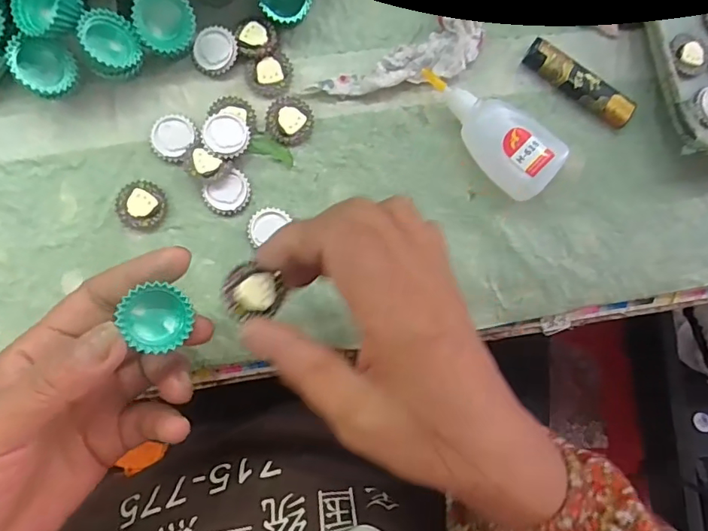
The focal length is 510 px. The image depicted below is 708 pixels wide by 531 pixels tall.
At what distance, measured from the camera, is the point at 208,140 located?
0.973ft

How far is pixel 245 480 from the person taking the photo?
0.946 feet

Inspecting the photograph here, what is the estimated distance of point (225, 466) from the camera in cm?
30.0

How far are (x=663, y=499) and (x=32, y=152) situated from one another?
2.239ft

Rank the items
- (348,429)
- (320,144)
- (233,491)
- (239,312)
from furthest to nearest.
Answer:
(320,144)
(233,491)
(239,312)
(348,429)

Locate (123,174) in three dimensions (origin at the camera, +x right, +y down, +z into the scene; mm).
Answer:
(-137, -54, 303)

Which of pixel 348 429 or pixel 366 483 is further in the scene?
pixel 366 483

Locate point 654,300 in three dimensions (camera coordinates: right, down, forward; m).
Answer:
(0.204, 0.024, 0.344)

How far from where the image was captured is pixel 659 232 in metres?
0.340

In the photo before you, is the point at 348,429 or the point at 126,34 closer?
the point at 348,429

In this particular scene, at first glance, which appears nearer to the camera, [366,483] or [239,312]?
[239,312]

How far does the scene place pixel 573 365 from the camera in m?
1.110

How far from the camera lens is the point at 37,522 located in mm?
232

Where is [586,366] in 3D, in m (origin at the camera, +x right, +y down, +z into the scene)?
(0.494, 0.215, 1.079)

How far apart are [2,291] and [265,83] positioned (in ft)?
0.640

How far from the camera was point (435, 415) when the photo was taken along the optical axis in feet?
0.637

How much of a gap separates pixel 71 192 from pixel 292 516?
0.223 m

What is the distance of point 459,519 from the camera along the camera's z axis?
0.871ft

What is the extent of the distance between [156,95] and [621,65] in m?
0.305

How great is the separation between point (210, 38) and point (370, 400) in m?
0.236

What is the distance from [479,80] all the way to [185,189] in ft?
0.652

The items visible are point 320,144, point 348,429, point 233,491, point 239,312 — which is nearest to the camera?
point 348,429

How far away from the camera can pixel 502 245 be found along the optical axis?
327 millimetres
